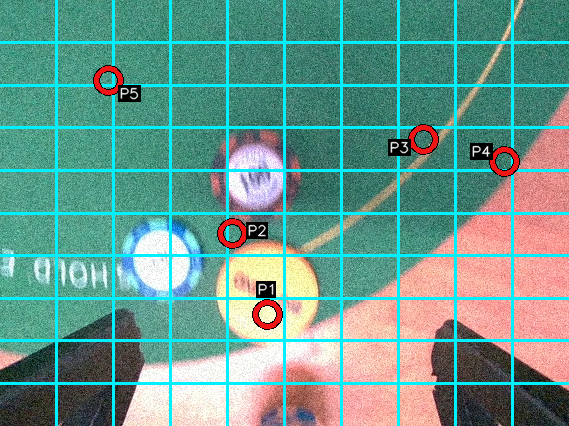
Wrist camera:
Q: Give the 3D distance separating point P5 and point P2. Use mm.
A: Estimated: 93 mm.
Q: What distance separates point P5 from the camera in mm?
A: 163 mm, roughly.
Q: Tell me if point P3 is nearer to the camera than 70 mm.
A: No
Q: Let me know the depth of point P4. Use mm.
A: About 159 mm from the camera.
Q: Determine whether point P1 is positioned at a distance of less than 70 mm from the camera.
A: No
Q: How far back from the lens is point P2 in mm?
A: I'd estimate 168 mm.
